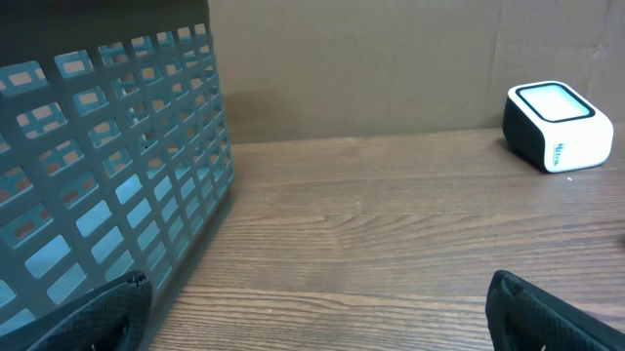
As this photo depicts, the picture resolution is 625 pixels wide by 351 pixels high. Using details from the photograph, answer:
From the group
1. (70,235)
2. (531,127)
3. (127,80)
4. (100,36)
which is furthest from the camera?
(531,127)

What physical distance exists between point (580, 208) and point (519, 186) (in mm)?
67

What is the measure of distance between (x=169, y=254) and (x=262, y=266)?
99 millimetres

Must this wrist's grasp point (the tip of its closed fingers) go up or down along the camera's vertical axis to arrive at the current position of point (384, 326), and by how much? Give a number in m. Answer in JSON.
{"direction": "down", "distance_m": 0.093}

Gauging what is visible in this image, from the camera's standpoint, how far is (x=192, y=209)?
13.10 inches

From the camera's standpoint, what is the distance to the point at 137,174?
24.6cm

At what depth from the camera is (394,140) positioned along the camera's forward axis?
580 mm

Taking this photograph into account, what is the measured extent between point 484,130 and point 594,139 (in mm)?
178

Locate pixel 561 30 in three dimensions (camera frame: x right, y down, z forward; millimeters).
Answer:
(377, -223, 478)

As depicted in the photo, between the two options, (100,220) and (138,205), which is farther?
(138,205)

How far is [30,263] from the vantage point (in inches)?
6.85

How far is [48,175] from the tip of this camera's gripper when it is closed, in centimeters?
17.2

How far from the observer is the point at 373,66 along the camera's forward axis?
1.838ft

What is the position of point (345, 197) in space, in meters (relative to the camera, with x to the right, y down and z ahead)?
(0.044, 0.029, 0.442)

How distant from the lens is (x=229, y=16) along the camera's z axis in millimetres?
570

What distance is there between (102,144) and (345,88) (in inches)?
17.70

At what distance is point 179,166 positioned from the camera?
0.317m

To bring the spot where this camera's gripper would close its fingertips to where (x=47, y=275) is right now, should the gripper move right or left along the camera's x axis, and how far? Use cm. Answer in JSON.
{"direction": "left", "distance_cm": 14.8}

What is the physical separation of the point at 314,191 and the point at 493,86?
35.8 centimetres

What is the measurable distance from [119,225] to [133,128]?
74 mm

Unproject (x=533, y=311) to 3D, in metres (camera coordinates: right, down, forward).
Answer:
(0.050, 0.031, 0.071)

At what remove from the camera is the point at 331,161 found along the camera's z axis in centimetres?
54.4

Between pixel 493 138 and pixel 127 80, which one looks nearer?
pixel 127 80

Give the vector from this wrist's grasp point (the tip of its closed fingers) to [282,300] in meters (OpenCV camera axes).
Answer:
(-0.029, 0.086, 0.208)

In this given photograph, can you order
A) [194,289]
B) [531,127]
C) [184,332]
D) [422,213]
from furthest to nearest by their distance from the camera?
[531,127]
[422,213]
[194,289]
[184,332]

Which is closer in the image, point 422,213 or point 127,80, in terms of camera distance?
point 127,80

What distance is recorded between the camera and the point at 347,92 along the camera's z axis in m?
0.592
